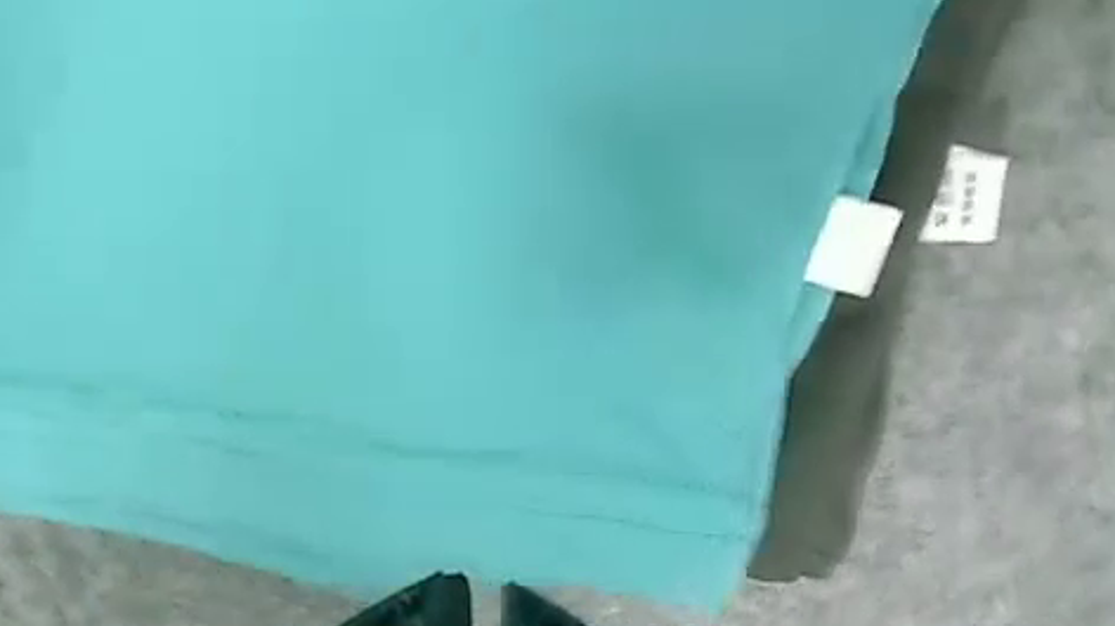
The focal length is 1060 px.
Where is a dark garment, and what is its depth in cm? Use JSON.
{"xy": [837, 400], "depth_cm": 17.3}
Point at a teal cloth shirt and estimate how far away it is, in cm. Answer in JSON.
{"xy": [334, 223], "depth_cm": 15.1}
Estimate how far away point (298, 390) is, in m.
0.16
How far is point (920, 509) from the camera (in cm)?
21.4
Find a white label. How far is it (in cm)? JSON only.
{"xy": [969, 204], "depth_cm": 17.4}
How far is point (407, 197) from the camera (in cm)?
14.9
